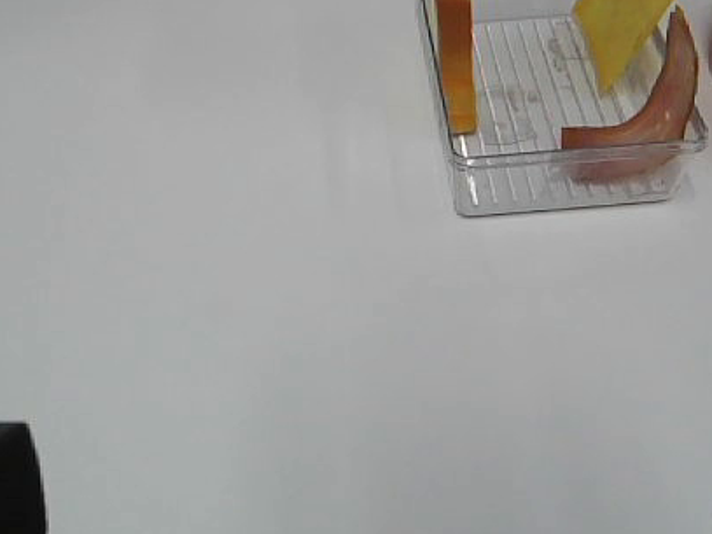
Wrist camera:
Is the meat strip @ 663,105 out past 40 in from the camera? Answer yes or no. No.
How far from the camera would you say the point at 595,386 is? Roughly 15.9 in from the viewpoint.
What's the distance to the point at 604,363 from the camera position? Close to 16.3 in.
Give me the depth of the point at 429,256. I'd estimate 18.0 in.
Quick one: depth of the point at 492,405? 15.8 in.
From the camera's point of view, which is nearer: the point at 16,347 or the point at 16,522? Looks like the point at 16,522.
